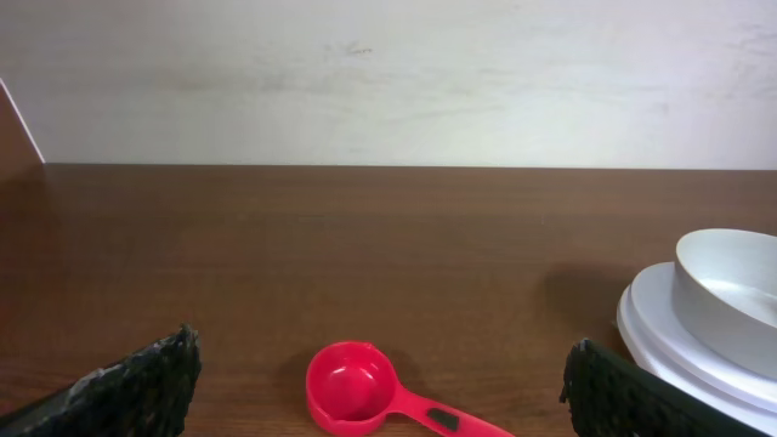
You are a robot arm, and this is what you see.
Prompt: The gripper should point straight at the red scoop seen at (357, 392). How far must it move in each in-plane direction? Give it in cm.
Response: Left by 2.1 cm; down by 15.2 cm

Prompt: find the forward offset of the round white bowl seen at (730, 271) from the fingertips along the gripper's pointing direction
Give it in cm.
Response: Around 18.8 cm

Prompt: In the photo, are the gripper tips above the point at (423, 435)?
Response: Yes

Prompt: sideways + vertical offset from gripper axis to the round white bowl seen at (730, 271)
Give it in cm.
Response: Right by 26.9 cm; down by 10.0 cm

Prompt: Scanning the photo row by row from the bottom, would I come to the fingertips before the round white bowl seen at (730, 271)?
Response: Yes

